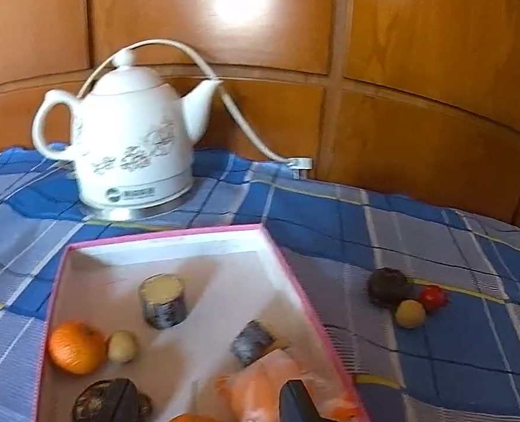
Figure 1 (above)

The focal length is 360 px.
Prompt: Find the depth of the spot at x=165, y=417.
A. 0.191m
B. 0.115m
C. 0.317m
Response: A

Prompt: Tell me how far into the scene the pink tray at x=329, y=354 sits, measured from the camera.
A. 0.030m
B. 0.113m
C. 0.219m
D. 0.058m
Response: C

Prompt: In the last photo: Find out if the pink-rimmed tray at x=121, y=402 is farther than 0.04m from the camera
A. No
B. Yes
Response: B

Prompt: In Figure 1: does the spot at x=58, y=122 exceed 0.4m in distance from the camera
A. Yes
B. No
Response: A

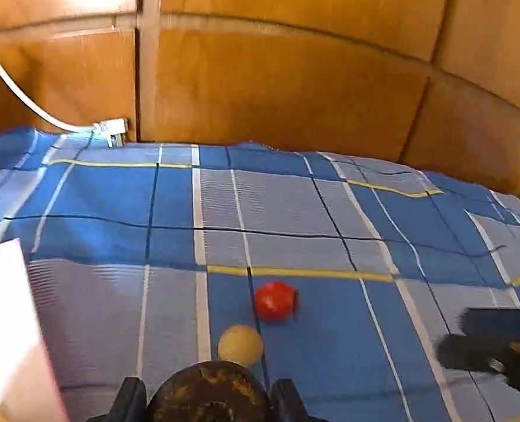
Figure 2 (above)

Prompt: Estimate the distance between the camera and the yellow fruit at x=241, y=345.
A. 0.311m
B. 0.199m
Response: B

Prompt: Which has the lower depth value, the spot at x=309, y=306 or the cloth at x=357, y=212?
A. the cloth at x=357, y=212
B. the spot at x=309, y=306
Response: B

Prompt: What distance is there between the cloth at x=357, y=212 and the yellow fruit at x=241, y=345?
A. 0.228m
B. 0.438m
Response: A

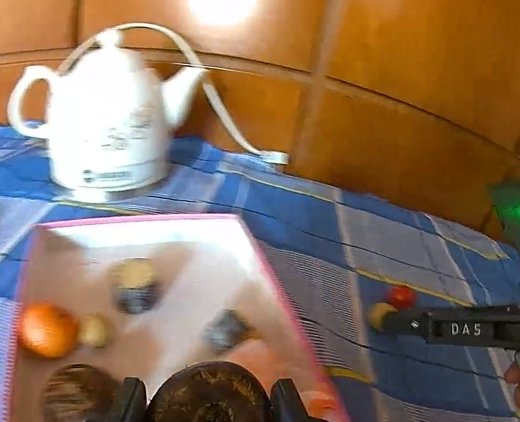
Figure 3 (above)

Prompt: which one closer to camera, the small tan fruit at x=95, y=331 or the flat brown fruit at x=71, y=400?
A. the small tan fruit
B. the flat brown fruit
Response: B

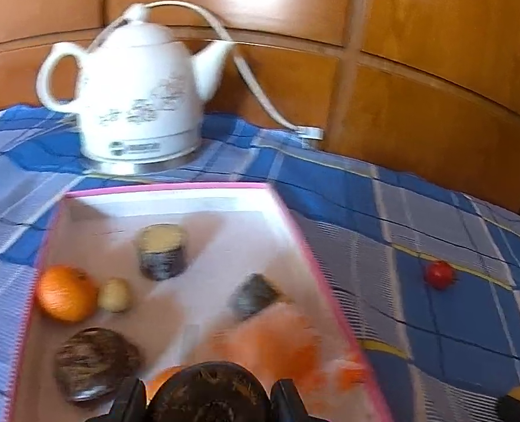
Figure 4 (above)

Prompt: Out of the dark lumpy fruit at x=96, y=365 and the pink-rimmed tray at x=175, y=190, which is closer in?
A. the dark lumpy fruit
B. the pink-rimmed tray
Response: A

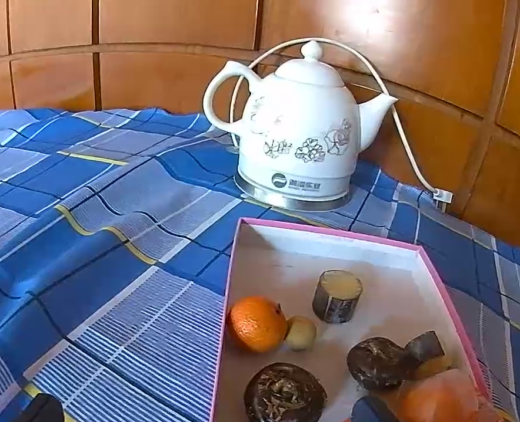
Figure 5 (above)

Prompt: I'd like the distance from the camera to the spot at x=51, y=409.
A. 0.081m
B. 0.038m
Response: A

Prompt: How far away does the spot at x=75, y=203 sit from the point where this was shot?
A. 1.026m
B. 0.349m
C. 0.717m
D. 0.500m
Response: B

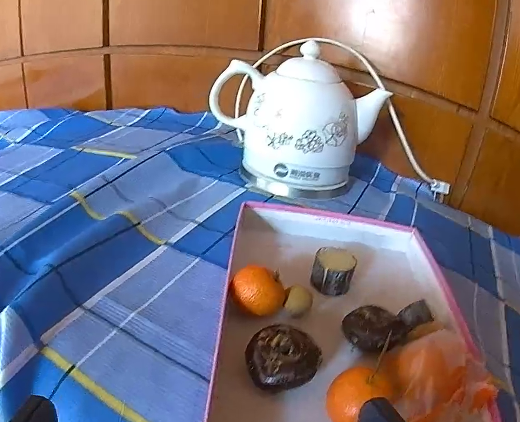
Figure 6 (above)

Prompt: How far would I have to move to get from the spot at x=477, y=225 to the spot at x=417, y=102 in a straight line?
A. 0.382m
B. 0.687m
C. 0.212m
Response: C

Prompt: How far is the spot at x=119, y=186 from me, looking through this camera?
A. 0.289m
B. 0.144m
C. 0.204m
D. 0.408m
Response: D

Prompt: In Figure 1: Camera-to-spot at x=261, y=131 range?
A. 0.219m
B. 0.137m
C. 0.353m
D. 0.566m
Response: D

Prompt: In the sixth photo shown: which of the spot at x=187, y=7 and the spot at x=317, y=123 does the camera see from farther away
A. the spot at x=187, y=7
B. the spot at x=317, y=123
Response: A

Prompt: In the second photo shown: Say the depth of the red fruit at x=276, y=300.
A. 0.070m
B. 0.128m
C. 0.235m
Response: C

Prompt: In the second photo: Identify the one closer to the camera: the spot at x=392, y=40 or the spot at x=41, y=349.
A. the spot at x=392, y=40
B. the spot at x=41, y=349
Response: B

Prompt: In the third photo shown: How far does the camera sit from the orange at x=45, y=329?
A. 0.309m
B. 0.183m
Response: B

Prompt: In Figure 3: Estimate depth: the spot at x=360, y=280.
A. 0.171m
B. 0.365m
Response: B

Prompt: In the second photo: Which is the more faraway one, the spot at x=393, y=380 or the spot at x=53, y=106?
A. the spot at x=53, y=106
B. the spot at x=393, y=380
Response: A

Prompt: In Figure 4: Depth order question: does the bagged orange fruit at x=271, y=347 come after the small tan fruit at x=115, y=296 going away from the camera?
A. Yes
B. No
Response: B

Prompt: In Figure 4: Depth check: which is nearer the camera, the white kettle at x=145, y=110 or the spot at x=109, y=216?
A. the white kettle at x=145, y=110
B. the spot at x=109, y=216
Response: B

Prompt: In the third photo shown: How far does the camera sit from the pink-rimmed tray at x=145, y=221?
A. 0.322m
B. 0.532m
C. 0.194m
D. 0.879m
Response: A

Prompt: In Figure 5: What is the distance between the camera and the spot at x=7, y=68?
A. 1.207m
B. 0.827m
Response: B

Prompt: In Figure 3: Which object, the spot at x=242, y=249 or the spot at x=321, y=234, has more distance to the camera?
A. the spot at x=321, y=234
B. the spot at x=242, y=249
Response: A

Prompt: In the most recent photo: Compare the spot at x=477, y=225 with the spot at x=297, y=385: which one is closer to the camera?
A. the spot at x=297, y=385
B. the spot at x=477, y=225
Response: A

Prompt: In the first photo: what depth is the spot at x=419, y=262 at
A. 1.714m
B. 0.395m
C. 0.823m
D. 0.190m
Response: B

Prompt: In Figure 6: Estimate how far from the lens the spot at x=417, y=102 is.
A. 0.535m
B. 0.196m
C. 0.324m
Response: A

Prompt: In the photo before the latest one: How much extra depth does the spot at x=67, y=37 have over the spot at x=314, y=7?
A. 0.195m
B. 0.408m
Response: A

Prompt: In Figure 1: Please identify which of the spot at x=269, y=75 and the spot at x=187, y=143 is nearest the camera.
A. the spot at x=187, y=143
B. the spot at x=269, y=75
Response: A

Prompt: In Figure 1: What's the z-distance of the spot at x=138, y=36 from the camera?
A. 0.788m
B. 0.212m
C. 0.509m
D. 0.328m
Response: C

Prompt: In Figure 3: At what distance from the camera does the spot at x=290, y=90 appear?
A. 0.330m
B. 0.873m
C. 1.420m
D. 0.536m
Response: D

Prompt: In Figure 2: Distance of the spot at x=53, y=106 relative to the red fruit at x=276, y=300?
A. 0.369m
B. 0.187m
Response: A

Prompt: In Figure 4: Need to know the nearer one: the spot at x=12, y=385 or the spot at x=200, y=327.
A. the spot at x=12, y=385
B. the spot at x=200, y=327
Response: A

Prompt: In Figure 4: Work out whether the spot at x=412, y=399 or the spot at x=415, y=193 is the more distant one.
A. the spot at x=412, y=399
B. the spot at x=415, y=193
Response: B

